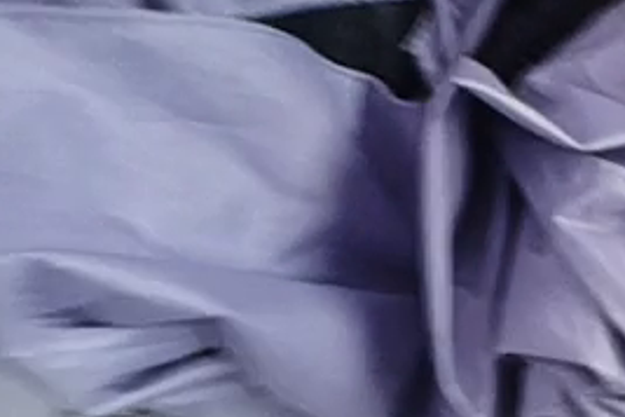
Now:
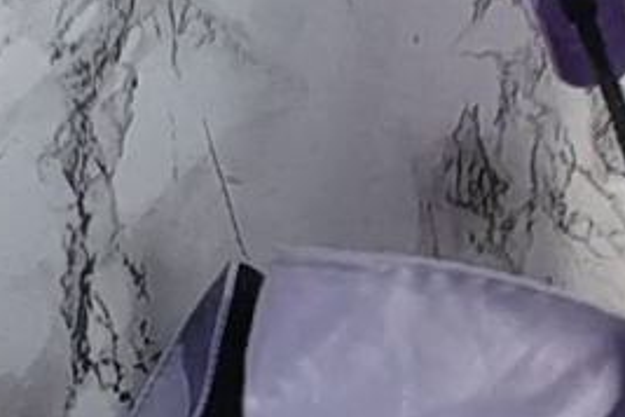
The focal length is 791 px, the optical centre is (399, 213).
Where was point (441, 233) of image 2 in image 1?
out of view
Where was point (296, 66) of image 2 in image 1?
out of view
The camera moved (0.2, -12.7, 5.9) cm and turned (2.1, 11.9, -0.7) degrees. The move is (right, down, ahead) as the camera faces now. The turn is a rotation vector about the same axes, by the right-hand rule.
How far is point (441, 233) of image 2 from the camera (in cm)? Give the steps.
Match in image 1: out of view, so can't triangulate
Depth by eye ≈ 23.1 cm
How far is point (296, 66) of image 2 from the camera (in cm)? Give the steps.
Match in image 1: out of view, so can't triangulate
Depth by eye ≈ 24.5 cm
